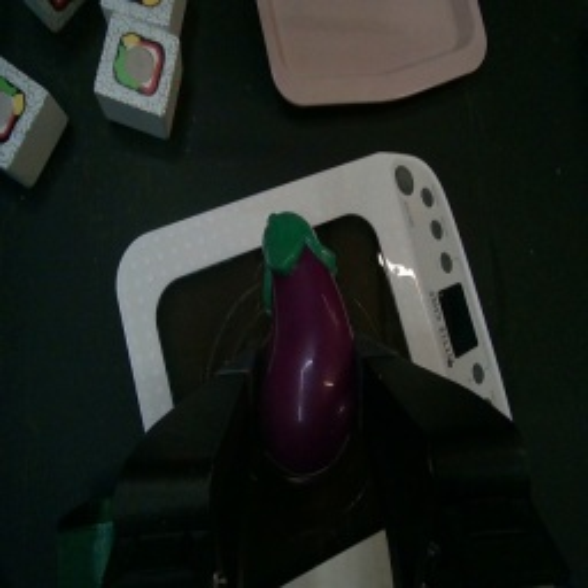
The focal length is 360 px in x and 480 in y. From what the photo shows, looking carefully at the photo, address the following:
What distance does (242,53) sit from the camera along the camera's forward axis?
0.215 meters

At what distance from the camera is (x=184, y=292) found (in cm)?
16.8

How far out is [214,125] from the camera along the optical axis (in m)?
0.208

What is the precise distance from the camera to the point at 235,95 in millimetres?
212

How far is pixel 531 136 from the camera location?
0.773 ft

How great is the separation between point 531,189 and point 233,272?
197mm

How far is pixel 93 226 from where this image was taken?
0.193 m

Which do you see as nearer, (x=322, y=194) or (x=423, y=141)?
(x=322, y=194)

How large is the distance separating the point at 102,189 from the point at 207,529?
0.567 ft

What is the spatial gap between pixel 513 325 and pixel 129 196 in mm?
232

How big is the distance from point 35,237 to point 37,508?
103mm

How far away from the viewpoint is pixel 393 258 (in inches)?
7.24

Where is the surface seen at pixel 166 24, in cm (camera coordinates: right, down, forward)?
(-6.9, -11.0, 19.2)

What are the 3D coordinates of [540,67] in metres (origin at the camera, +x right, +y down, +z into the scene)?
(0.168, -0.118, 0.243)

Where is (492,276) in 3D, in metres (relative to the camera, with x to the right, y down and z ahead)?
(0.122, -0.009, 0.220)

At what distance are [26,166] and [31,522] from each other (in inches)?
5.21

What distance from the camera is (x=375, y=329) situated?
18.2 centimetres

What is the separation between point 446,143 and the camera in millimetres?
226

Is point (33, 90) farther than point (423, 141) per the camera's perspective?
No

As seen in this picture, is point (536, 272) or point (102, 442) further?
point (536, 272)

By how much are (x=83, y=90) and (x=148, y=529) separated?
0.656 ft
